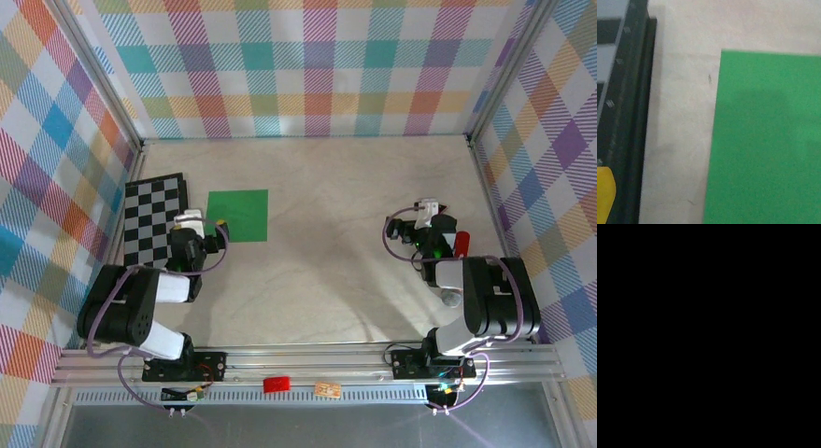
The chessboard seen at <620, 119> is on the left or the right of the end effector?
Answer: left
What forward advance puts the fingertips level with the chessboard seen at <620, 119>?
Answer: ~58 mm
